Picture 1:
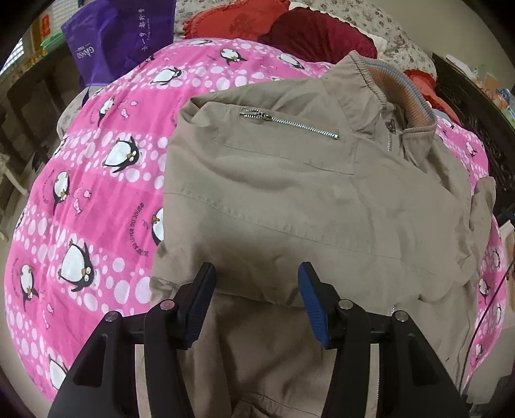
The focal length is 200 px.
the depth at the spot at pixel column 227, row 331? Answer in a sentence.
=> The depth is 11.5 centimeters.
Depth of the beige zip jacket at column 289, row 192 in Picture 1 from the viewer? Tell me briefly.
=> Depth: 16.7 centimeters.
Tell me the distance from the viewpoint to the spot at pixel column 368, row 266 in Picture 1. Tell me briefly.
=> 14.4 centimeters or so.
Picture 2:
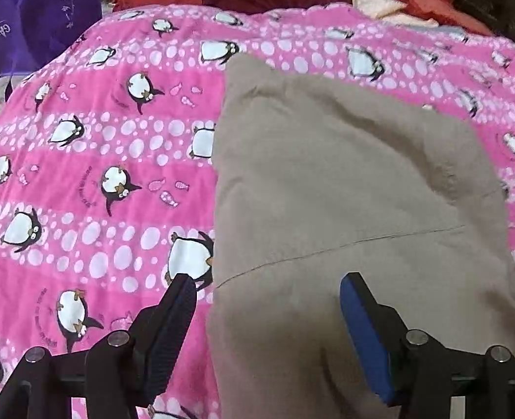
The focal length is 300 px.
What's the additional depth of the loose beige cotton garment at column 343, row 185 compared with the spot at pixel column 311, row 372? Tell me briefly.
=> by 7.0 centimeters
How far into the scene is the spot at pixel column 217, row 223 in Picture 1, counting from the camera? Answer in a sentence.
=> It's about 14.1 centimeters away.
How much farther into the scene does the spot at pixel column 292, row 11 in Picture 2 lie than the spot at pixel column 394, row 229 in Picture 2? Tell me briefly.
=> 32.6 centimeters behind.
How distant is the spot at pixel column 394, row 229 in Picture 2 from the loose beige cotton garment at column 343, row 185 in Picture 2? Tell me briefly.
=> Looks like 4.3 centimeters.
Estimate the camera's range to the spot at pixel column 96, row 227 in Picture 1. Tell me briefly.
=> Somewhere near 15.1 centimeters.
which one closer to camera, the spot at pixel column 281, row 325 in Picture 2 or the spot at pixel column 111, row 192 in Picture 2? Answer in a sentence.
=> The closer one is the spot at pixel column 281, row 325 in Picture 2.
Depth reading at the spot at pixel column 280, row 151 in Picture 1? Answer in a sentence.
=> It's roughly 17.8 centimeters from the lens.
